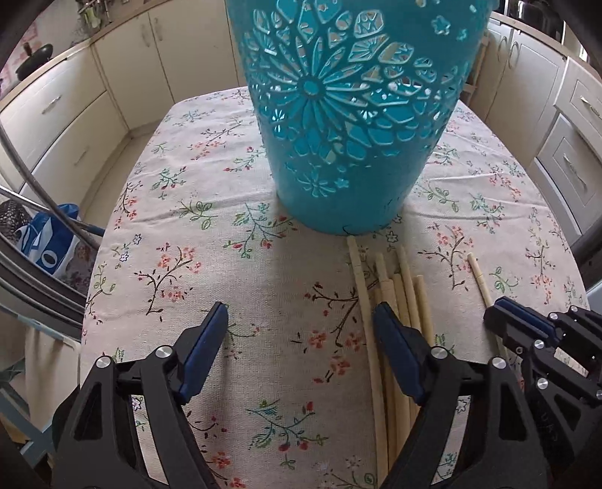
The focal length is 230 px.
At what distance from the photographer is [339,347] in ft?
0.38

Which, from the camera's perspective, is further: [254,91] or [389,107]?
[254,91]

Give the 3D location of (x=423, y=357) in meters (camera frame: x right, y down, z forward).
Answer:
(0.046, 0.042, 0.070)

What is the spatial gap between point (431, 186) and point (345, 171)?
0.12 m

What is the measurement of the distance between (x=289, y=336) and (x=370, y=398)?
0.06 meters

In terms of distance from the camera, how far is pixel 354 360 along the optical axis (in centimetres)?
11.0

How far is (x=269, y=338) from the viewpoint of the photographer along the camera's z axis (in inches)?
4.64

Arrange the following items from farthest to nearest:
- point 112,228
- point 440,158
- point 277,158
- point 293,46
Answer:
point 440,158, point 112,228, point 277,158, point 293,46

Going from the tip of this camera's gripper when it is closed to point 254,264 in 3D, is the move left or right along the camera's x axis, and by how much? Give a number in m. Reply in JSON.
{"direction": "left", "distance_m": 0.027}

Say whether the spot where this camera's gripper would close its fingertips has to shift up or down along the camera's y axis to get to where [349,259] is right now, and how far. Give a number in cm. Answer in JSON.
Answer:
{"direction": "up", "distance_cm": 2.5}

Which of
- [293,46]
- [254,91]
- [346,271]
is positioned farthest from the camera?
[346,271]

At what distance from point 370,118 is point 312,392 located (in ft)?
0.42

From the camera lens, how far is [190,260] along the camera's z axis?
0.14 meters

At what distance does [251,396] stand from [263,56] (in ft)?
0.50

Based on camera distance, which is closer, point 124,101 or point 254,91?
point 254,91

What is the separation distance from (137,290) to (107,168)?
1281 millimetres

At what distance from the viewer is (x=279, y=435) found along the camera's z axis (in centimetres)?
8.8

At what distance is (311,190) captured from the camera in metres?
0.12

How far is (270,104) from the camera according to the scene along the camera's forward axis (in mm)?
86

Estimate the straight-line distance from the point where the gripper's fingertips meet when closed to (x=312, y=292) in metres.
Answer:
0.01

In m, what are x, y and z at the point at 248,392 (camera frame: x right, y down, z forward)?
(-0.026, 0.077, 0.101)

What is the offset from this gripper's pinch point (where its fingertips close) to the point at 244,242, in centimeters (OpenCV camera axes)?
(-3.6, -3.6, 1.9)

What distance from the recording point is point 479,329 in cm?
11.0

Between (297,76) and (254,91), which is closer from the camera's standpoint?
(297,76)

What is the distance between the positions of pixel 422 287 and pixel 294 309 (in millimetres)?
81

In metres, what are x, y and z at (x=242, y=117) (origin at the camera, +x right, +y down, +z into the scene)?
(-0.068, -0.151, 0.239)

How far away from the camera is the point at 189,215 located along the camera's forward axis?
163 millimetres
